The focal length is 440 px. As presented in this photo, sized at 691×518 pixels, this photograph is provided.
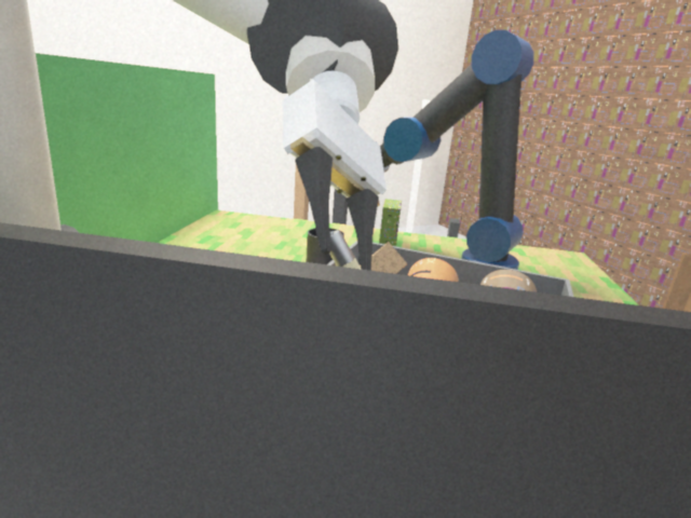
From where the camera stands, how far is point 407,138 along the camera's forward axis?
110.2cm

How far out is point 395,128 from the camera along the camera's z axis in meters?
1.11

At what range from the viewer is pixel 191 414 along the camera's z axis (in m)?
0.25

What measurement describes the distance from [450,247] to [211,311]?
3.742ft

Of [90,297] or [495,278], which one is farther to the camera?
[495,278]

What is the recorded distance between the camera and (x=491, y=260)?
1.09 m

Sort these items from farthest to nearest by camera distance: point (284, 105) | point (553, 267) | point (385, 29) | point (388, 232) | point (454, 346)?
1. point (553, 267)
2. point (388, 232)
3. point (385, 29)
4. point (284, 105)
5. point (454, 346)

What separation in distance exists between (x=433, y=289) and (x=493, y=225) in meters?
0.91

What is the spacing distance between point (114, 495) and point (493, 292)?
26.7 cm

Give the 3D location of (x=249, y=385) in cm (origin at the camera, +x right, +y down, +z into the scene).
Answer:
(-5.1, 6.8, 23.8)

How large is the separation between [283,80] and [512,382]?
0.33 meters

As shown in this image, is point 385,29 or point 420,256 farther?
point 420,256

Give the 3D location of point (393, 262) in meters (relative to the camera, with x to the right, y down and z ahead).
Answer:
(0.073, 0.006, 0.672)

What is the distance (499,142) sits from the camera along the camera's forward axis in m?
1.03

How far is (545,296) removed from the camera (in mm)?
213

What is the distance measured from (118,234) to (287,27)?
764 mm

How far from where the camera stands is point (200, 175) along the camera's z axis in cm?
133.9

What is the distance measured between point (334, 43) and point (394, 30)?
0.11 metres

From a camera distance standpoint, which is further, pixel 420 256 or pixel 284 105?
pixel 420 256

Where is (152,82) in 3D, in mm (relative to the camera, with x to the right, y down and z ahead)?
(-453, -415, 1043)

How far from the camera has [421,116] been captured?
1097 millimetres

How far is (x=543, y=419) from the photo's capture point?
0.22 metres

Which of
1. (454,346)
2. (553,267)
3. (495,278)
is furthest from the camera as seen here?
(553,267)
